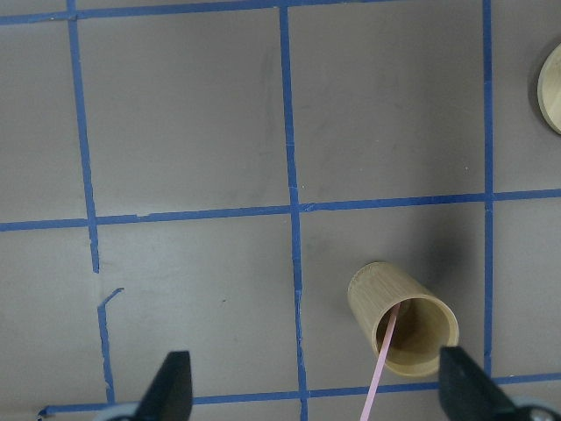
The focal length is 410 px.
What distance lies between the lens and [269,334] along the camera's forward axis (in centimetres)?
51.1

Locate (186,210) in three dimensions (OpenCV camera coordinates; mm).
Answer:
(-116, 0, 491)

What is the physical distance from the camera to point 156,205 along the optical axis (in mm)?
490

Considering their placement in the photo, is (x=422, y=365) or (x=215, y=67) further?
(x=215, y=67)

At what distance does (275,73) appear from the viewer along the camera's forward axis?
0.474m

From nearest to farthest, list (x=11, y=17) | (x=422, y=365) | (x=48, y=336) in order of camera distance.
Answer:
(x=422, y=365) < (x=11, y=17) < (x=48, y=336)

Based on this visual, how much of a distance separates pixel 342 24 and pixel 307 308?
339mm

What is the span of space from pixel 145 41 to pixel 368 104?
267 millimetres

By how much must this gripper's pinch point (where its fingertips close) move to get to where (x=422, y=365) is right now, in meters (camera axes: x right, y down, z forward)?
(0.123, 0.092, 0.234)

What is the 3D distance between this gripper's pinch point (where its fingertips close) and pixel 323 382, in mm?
396

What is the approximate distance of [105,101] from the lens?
475mm

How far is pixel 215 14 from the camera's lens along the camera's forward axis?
46.5cm

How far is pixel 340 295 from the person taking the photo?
1.660 feet

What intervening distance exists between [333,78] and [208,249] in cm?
25.2

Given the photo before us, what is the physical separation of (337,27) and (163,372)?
1.445ft

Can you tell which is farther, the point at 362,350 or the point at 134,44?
the point at 362,350

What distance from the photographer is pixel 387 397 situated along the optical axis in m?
0.523

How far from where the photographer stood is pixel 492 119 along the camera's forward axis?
48.3 centimetres

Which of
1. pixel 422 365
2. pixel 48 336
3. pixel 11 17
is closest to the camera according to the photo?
pixel 422 365

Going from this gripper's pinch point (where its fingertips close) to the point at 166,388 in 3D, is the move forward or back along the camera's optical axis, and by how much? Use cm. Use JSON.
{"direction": "back", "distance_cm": 4.2}

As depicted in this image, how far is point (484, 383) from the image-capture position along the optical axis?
0.387 ft

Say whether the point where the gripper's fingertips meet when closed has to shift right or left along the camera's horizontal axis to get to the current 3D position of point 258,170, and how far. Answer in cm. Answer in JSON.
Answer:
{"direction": "left", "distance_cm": 4.1}

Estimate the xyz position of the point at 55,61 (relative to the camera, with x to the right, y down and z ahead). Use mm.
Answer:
(-262, -172, 469)

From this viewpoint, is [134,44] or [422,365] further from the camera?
[134,44]

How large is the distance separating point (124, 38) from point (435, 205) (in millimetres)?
415

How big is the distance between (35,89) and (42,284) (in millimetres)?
234

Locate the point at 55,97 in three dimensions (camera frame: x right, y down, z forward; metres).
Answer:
(-0.264, -0.132, 0.474)
